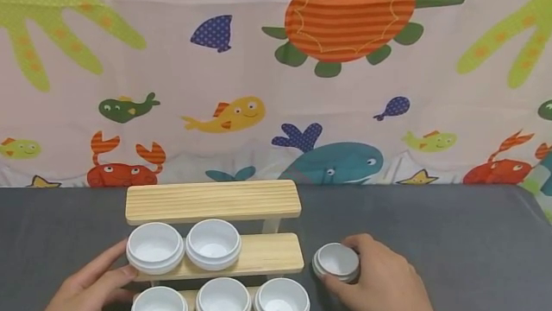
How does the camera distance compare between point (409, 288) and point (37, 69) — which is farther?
point (37, 69)

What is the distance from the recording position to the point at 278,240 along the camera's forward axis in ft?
1.63

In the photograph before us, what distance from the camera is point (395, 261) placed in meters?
0.47

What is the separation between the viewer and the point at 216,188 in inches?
19.12

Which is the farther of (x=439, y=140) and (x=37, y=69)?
(x=439, y=140)

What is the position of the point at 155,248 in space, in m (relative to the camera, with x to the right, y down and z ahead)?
(-0.137, 0.116, 0.453)

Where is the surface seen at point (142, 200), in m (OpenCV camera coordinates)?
(-0.152, 0.056, 0.461)

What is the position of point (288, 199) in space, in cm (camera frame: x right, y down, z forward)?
(1.4, 5.7, 49.0)

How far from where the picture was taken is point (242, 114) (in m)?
0.60

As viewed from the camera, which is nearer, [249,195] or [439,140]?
[249,195]

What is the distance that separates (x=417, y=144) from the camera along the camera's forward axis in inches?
26.91

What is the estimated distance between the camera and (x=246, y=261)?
468mm

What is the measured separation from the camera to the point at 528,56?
0.59m

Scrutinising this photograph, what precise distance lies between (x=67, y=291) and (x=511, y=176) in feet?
2.37

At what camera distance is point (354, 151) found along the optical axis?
683mm

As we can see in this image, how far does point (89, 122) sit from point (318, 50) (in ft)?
1.07

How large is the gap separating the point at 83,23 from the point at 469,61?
470 millimetres

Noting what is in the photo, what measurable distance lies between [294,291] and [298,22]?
35.0 centimetres

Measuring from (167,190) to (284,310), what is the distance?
204mm

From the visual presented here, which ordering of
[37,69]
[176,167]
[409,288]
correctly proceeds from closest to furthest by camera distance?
[409,288] → [37,69] → [176,167]

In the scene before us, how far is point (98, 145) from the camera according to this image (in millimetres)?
609

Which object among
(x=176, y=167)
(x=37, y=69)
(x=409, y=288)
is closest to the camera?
(x=409, y=288)

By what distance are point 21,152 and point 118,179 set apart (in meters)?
0.15
